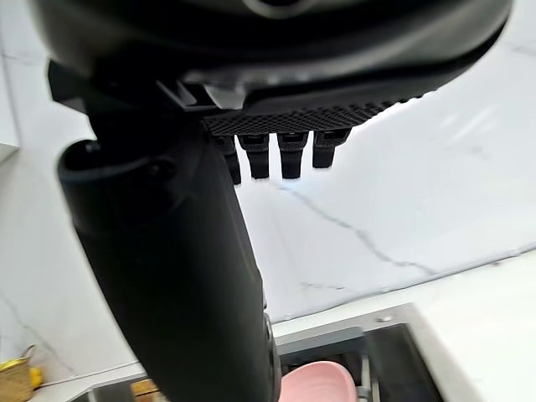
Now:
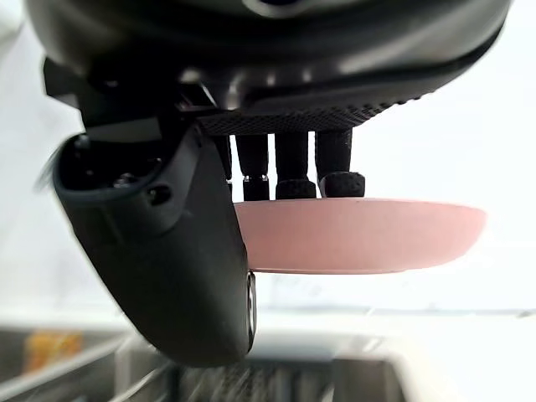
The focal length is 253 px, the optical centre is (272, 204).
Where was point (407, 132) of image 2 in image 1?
[382, 128]
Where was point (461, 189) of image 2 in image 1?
[439, 161]
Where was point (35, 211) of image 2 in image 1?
hidden
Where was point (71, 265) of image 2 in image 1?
hidden
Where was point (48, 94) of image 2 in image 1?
on the gripper
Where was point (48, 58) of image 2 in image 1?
on the gripper
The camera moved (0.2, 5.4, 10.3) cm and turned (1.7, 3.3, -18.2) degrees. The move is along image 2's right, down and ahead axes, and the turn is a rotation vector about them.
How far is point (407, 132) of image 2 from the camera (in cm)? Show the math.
In image 1: (382, 128)
Lens distortion: small
Corrected for the turn = (382, 128) rotated by (-1.7, -3.3, 18.2) degrees = (381, 172)
Disparity in y = 172 - 132 = 40 px
Pixels from centre = 172 - 204 = -32 px
Depth = (focal length × move down - pixels from centre × move ahead) / disparity = (253 × 5.4 - (-32) × 10.3) / 40 = (1366.2 - (-329.6)) / 40 = 1695.8 / 40 = 42.4 cm
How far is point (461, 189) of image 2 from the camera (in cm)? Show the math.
In image 1: (439, 161)
Lens distortion: small
Corrected for the turn = (439, 161) rotated by (-1.7, -3.3, 18.2) degrees = (422, 220)
Disparity in x = 422 - 461 = -39 px
Pixels from centre = 422 - 272 = 150 px
Depth = (focal length × move right - pixels from centre × move ahead) / disparity = (253 × 0.2 - 150 × 10.3) / (-39) = (50.6 - 1545) / (-39) = -1494.4 / (-39) = 38.3 cm
